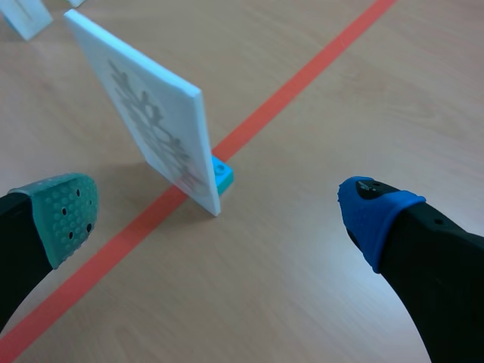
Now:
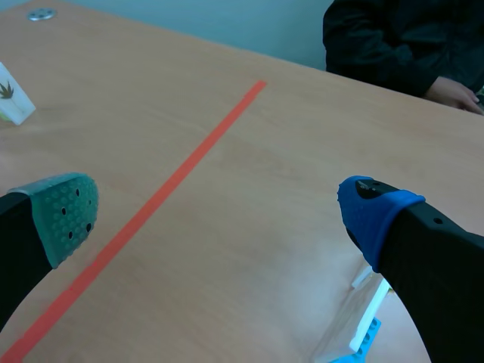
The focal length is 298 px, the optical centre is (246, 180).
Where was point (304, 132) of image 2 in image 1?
[468, 63]
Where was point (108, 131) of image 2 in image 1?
[186, 29]
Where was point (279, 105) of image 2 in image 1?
[429, 18]
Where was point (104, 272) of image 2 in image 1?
[170, 221]
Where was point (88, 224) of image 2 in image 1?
on the gripper
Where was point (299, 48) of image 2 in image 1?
out of view
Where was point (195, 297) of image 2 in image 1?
[291, 282]
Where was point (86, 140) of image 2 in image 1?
[157, 38]
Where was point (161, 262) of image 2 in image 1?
[246, 221]
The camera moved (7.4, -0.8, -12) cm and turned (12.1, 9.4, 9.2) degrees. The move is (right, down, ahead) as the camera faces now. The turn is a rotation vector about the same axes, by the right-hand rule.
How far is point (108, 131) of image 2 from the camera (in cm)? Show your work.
In image 1: (186, 29)
Lens distortion: small
With the camera's turn undone = (186, 29) rotated by (-12.1, -9.4, -9.2) degrees = (121, 110)
Disparity in y = 110 - 131 = -21 px
Pixels from centre = 110 - 180 = -70 px
Depth = (focal length * move down - pixels from centre * move ahead) / disparity = (298 * (-0.8) - (-70) * (-12)) / (-21) = (-238.4 - 840) / (-21) = -1078.4 / (-21) = 51.4 cm
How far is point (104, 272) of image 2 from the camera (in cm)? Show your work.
In image 1: (170, 221)
Lens distortion: small
With the camera's turn undone = (170, 221) rotated by (-12.1, -9.4, -9.2) degrees = (123, 310)
Disparity in y = 310 - 272 = 38 px
Pixels from centre = 310 - 180 = 130 px
Depth = (focal length * move down - pixels from centre * move ahead) / disparity = (298 * (-0.8) - 130 * (-12)) / 38 = (-238.4 - (-1560)) / 38 = 1321.6 / 38 = 34.8 cm
